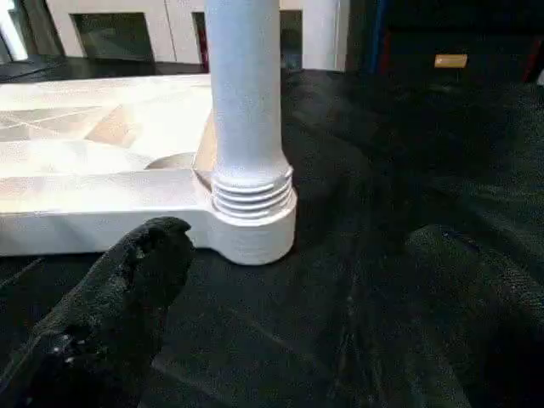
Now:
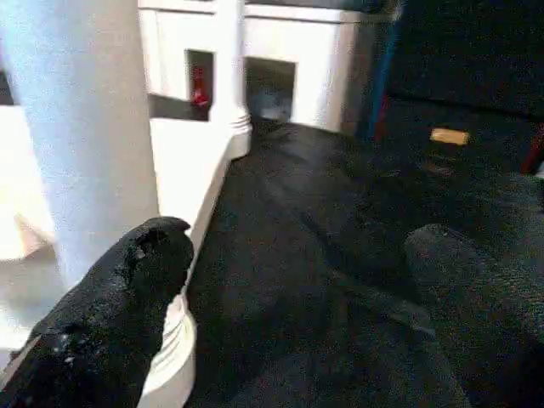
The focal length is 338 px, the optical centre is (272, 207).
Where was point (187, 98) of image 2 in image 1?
[197, 62]
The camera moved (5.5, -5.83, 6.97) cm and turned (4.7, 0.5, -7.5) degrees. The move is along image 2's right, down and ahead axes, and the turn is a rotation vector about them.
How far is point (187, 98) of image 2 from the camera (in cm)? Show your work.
In image 1: (197, 62)
Lens distortion: small
Corrected for the turn = (197, 62) rotated by (-4.7, -0.5, 7.5) degrees = (214, 85)
Parallax in x = 214 − 187 = 27 px
Pixels from centre = 214 − 272 = -58 px
Depth = (focal length × move right − pixels from centre × move ahead) ÷ parallax = (338 × 5.5 − (-58) × 6.97) ÷ 27 = (1859 − (-404.26)) ÷ 27 = 2263.26 ÷ 27 = 83.8 cm
